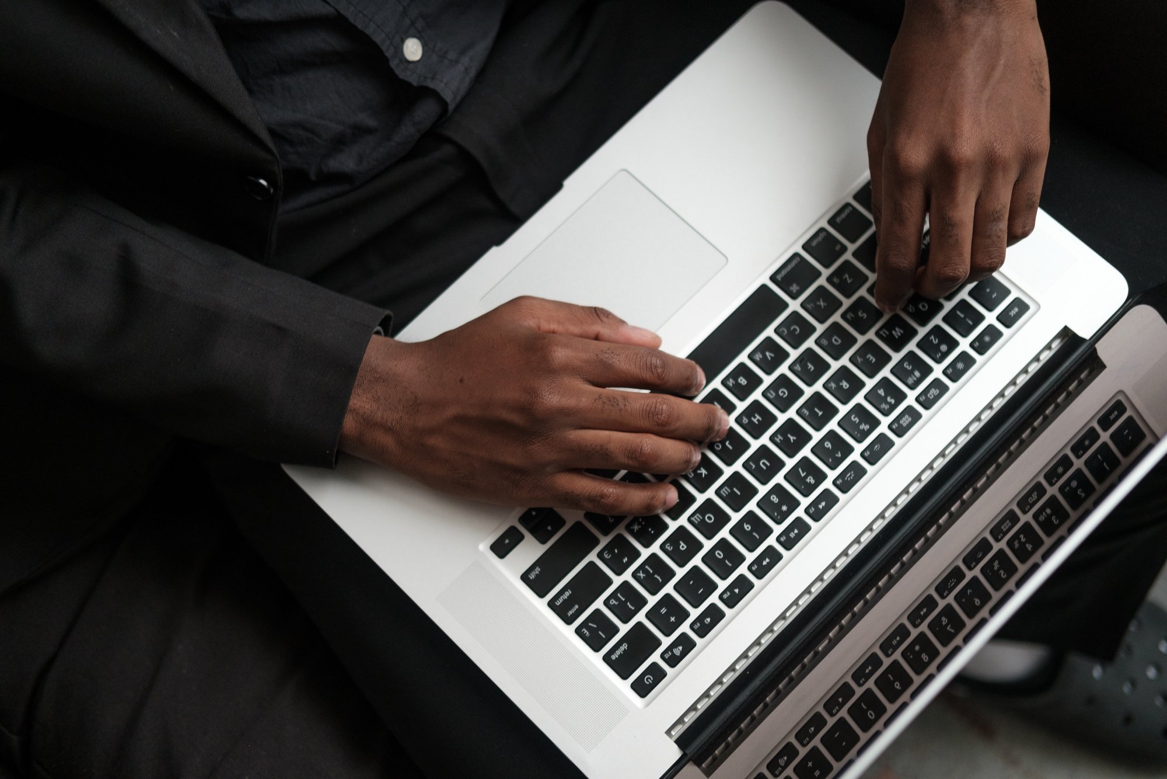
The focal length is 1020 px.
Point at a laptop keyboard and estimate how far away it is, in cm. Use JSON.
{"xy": [768, 455], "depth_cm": 49.4}
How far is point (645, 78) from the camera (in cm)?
60.0
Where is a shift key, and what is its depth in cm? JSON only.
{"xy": [559, 559], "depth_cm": 49.7}
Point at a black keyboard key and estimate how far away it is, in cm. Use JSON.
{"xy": [737, 330], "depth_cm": 51.0}
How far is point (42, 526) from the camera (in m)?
0.573
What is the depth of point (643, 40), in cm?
60.3
